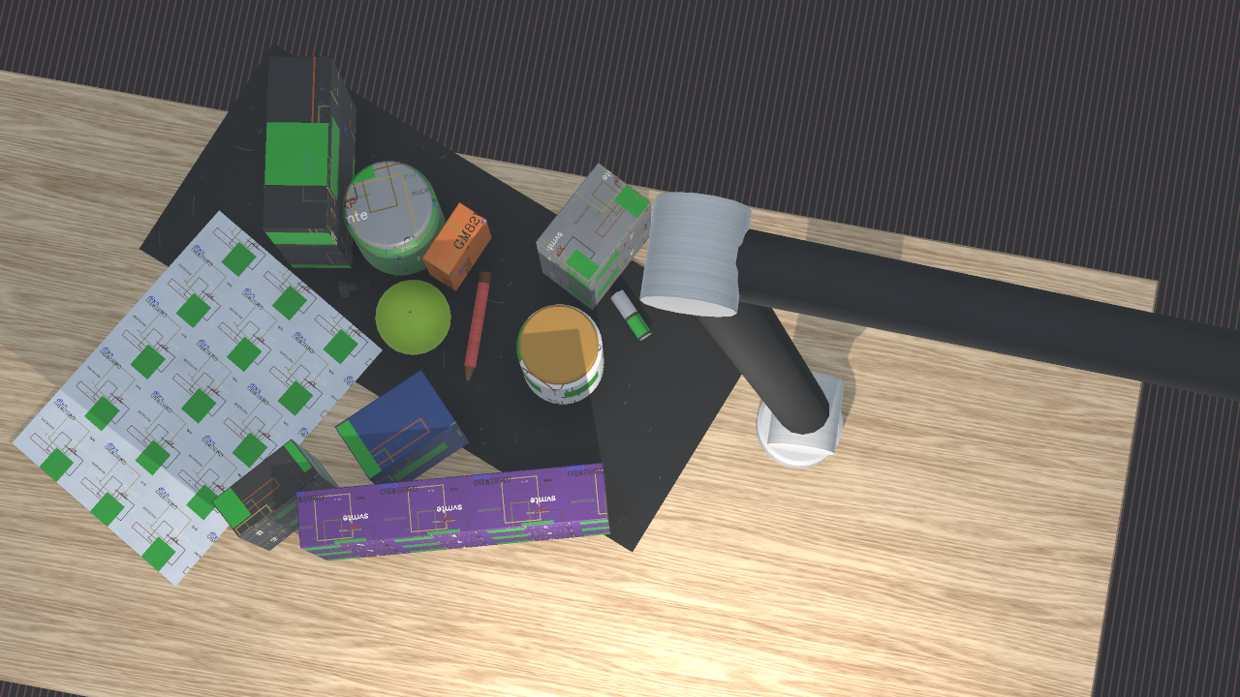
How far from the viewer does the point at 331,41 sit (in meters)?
3.281

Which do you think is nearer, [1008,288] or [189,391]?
[1008,288]

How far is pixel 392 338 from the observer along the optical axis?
236.9cm

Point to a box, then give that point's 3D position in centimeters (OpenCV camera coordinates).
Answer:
(402, 432), at (-19.2, 7.4, 223.4)

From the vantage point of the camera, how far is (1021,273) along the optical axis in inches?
95.65

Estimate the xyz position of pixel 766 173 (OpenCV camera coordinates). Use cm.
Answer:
(18.9, -22.5, 325.2)

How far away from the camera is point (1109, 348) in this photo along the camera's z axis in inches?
64.90

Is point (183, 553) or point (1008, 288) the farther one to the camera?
point (183, 553)

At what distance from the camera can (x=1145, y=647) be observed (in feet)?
10.380

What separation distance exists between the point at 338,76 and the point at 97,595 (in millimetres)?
544

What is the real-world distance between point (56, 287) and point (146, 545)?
0.265 metres

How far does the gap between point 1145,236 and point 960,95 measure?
0.979ft

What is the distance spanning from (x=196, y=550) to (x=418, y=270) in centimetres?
33.9

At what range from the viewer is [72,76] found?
10.752ft

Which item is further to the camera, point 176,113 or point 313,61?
point 176,113

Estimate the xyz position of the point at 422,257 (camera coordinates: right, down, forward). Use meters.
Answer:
(-0.182, -0.085, 2.339)

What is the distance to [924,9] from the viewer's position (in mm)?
3282

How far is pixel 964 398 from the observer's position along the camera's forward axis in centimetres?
241.3
